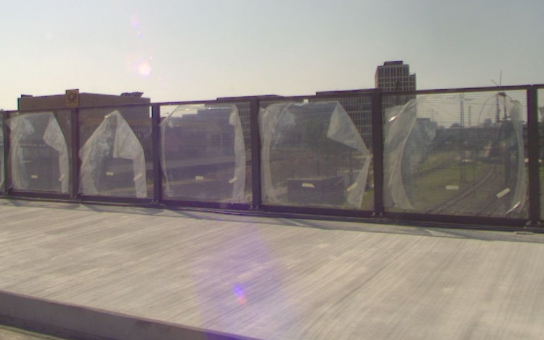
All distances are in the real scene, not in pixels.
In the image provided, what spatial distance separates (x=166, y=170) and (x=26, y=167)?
3689 mm

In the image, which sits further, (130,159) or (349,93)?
(130,159)

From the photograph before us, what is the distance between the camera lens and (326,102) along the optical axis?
952 cm

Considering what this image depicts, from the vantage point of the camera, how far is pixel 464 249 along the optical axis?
7.11 meters

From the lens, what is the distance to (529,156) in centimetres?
850

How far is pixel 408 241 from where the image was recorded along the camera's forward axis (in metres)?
7.66

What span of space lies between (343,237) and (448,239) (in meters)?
1.23

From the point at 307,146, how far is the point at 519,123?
2944mm

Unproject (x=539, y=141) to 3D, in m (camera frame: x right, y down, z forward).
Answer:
(3.39, -0.38, 8.31)

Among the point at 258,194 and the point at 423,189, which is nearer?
the point at 423,189

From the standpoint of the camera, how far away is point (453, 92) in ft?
28.8

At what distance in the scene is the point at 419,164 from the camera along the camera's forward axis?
8.99m

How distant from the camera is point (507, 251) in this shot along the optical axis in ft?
23.1

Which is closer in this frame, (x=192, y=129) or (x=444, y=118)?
(x=444, y=118)

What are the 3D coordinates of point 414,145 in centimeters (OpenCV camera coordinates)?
(202, -35, 900)

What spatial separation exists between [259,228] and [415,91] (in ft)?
9.67

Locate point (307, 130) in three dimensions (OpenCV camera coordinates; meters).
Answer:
(0.53, -0.61, 9.67)

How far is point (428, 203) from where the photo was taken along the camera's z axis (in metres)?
8.99

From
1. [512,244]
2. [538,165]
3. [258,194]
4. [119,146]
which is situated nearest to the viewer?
[512,244]

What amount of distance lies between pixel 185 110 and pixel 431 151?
4.17m

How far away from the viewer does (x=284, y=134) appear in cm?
988

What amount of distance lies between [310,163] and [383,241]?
235cm

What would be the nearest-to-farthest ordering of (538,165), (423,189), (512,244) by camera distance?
(512,244)
(538,165)
(423,189)
